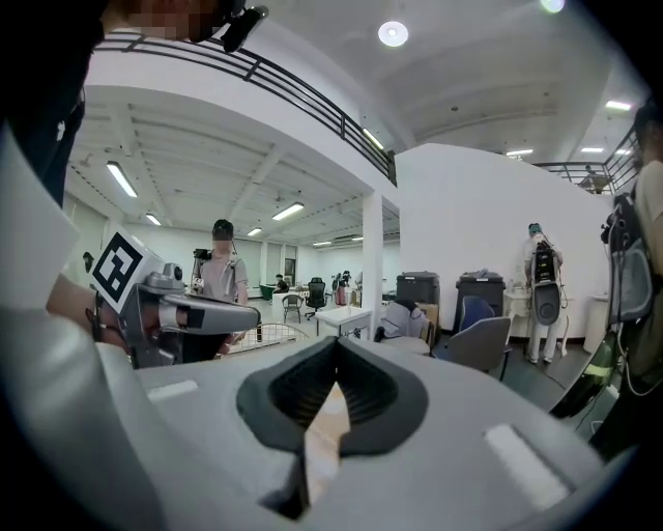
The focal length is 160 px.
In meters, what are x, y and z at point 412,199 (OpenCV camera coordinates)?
(1.535, -1.201, 2.799)

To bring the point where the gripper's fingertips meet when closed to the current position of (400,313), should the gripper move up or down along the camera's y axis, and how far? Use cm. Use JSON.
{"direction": "down", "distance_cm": 50.9}

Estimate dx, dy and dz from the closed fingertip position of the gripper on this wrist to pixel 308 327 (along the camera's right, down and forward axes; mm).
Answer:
(-637, 1521, 3321)

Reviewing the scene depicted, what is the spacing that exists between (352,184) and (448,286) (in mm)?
2286

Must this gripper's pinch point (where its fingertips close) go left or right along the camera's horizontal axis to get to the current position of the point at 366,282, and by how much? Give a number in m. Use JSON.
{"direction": "right", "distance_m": 0.471}

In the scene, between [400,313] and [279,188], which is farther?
[279,188]

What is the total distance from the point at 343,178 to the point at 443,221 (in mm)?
1881

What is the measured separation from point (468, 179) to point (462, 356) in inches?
112.54

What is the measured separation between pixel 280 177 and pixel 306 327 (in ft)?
10.239

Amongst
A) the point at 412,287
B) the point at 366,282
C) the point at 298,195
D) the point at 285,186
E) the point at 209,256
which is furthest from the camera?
the point at 298,195

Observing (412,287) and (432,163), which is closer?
(412,287)

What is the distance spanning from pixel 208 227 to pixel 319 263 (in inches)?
166.89

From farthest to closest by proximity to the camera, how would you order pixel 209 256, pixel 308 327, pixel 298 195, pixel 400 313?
pixel 308 327
pixel 298 195
pixel 400 313
pixel 209 256

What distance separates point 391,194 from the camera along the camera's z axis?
277.2 cm

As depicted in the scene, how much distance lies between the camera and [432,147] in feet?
8.070

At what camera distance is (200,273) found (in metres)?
1.058

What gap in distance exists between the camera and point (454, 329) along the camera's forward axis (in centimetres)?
165.1

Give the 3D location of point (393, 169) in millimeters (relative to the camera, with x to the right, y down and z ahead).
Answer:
(1360, -2141, 3260)

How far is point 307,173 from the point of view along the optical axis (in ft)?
7.509

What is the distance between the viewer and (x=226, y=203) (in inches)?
119.31

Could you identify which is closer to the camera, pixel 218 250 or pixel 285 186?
pixel 218 250

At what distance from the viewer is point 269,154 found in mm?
1729

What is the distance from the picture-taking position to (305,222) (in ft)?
14.409

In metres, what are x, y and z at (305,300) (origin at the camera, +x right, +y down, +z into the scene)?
(-0.961, 1.266, 4.723)

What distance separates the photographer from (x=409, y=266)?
2790mm

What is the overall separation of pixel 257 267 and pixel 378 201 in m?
5.169

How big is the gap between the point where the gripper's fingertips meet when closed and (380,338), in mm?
1450
